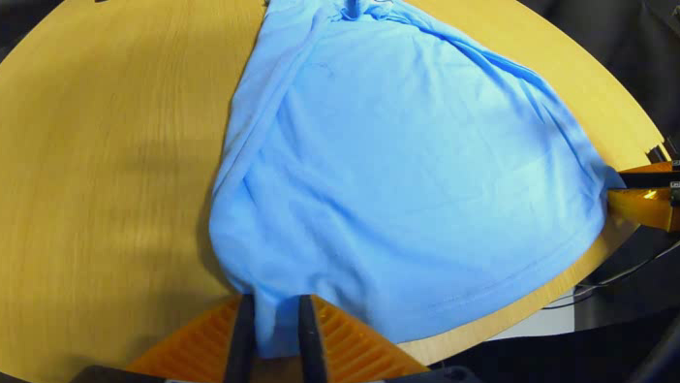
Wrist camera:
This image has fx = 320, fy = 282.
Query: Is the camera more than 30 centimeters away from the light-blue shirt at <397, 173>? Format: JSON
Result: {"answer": false}
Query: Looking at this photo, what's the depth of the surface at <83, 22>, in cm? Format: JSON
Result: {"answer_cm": 25.2}
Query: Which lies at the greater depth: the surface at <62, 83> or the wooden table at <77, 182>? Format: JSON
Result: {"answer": "surface at <62, 83>"}
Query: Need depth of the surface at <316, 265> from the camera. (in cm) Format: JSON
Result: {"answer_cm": 14.5}
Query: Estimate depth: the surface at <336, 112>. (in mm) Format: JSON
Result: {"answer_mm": 201}
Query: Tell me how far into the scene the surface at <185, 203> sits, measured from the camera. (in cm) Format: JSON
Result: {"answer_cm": 15.2}
